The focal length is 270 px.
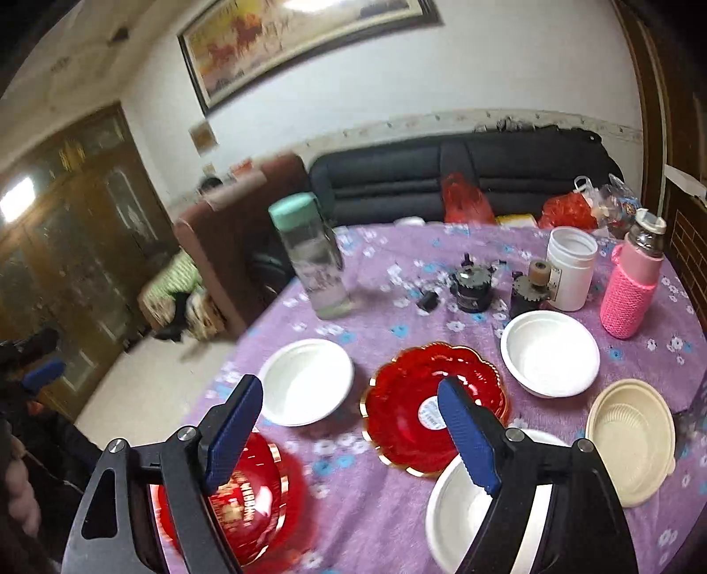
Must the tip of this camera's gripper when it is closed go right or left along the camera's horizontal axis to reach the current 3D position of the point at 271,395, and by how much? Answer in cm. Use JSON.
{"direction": "left", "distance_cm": 10.5}

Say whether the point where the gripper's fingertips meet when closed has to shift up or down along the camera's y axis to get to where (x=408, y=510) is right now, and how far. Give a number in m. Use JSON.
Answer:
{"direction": "down", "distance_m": 0.170}

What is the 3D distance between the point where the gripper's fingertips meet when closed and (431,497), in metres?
0.148

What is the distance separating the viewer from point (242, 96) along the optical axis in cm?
144.6

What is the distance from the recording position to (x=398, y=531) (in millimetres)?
195

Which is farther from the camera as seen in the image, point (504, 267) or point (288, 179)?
point (288, 179)

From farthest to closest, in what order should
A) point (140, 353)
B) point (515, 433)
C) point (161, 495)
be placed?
1. point (140, 353)
2. point (161, 495)
3. point (515, 433)

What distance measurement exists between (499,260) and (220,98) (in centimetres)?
225.7

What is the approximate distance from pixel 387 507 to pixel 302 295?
41.1 centimetres

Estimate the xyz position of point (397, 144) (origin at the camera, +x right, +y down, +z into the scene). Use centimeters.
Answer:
(27.0, -89.9, 130.7)

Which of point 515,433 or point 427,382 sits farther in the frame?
point 427,382

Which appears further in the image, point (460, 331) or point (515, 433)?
point (460, 331)

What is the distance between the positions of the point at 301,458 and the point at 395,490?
0.119 metres

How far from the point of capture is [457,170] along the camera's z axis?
1.141 meters

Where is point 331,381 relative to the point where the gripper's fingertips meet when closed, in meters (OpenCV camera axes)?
(-0.024, 0.063, 0.218)

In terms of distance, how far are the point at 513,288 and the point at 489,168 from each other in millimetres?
1088

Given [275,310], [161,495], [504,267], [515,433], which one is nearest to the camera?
[515,433]

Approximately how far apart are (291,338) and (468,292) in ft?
0.965

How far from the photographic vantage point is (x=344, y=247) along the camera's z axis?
0.640m

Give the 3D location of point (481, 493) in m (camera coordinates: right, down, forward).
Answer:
(0.132, 0.188, 0.198)

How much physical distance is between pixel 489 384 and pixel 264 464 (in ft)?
0.870

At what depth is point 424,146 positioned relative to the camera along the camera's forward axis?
1.211m

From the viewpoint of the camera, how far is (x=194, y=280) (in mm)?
1638

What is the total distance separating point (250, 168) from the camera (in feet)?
4.517

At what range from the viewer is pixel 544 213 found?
0.873 meters

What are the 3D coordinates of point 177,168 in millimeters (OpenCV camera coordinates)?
(-1791, -1435, 2153)

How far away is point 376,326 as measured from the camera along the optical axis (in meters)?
0.425
